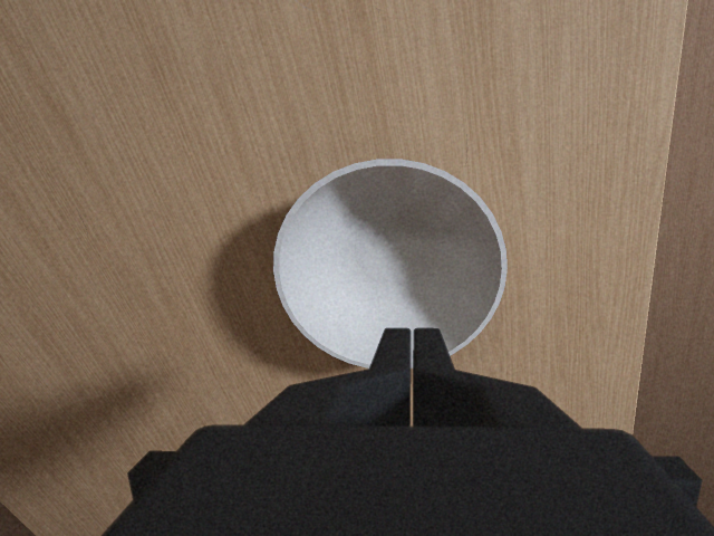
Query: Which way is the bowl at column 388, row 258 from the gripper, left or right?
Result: Left.
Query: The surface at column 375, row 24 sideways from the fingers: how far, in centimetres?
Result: Left: 1.9 cm.
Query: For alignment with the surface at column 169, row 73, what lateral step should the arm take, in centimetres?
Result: Left: 13.0 cm.
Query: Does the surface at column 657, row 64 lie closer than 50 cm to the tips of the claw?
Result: Yes.
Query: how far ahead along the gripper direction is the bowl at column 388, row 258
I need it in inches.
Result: 4.9 in.
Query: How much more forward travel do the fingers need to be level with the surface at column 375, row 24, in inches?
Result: 4.1 in.
